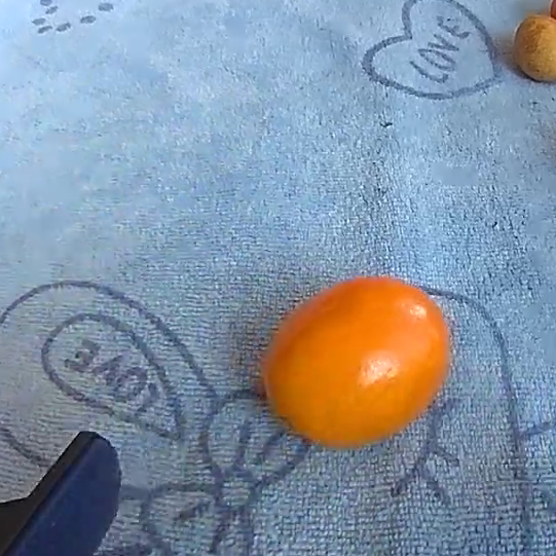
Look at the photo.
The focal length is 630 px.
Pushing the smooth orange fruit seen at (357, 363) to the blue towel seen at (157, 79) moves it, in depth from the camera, farther
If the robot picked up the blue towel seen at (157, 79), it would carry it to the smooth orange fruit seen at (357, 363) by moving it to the right in the frame.
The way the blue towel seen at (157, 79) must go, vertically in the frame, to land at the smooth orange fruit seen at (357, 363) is down.
